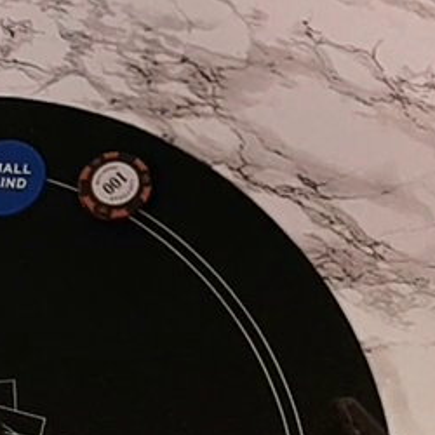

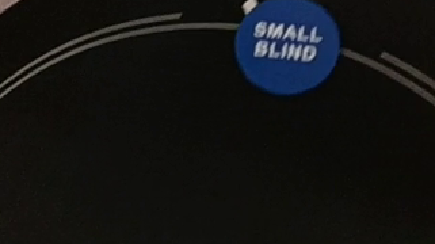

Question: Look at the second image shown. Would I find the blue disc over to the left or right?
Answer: right

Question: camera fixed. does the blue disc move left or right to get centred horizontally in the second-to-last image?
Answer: right

